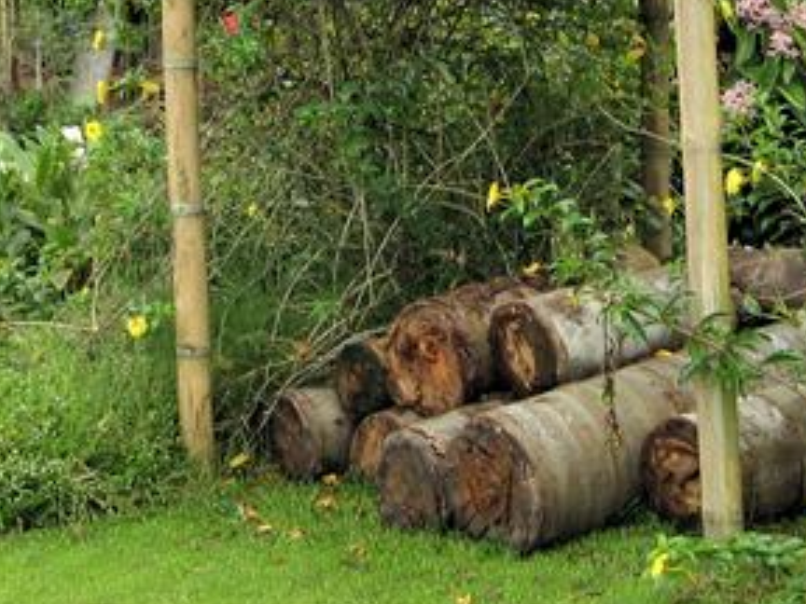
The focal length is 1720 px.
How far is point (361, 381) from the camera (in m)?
5.660
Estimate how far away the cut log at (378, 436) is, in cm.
555.9
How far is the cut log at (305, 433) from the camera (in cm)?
564.5
